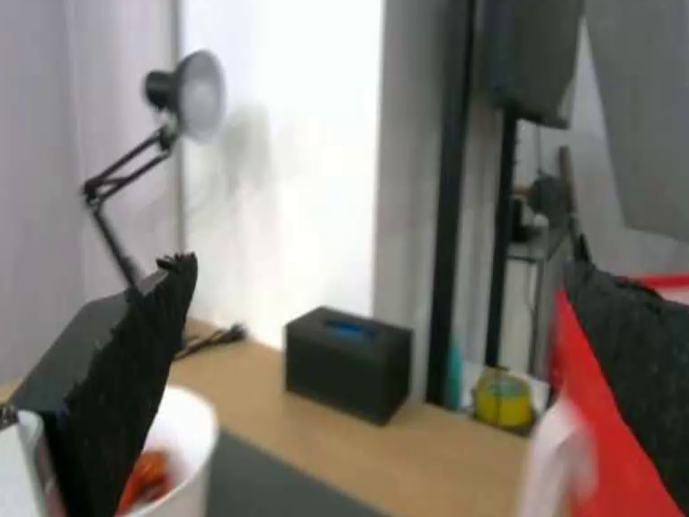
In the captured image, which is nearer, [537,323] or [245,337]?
[245,337]

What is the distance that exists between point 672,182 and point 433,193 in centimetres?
97.3

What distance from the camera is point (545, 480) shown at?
0.653 ft

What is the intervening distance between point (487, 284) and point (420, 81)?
2.236 feet

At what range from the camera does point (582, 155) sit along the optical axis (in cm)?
249.9

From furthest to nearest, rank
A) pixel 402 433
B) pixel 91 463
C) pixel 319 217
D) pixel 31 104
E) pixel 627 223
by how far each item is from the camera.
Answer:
pixel 627 223, pixel 31 104, pixel 319 217, pixel 402 433, pixel 91 463

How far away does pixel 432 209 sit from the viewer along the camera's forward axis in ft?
3.262

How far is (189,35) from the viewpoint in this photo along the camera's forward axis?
1007 millimetres

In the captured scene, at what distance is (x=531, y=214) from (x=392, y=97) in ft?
4.599

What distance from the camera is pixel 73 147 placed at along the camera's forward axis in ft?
4.007

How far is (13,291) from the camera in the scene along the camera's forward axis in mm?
1068

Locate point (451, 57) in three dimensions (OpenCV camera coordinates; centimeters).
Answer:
(19.4, -27.2, 79.6)

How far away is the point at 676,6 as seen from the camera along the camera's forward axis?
1195 mm

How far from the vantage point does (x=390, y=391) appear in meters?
0.712

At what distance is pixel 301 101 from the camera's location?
2.810 feet

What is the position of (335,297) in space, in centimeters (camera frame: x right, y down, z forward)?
(-1.8, 5.9, 86.9)

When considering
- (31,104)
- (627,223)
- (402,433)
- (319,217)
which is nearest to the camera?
(402,433)

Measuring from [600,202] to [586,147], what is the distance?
0.250 m

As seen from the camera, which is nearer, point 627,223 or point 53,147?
point 53,147

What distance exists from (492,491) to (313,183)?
20.29 inches

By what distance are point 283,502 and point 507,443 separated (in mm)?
360

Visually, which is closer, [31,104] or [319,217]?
[319,217]

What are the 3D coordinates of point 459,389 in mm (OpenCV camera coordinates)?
(270, 233, 1026)
